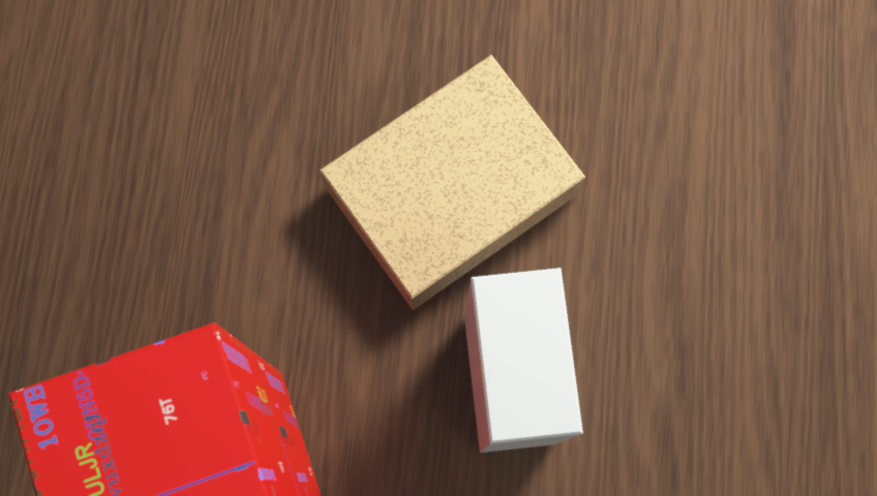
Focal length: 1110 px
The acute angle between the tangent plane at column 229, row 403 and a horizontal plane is 0°.
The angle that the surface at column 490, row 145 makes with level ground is 0°.
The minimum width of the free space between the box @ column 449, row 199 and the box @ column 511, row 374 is 1.4 cm.
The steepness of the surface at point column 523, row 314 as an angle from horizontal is 0°.
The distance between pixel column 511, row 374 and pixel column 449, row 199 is 9.4 cm.
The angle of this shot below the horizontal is 78°.
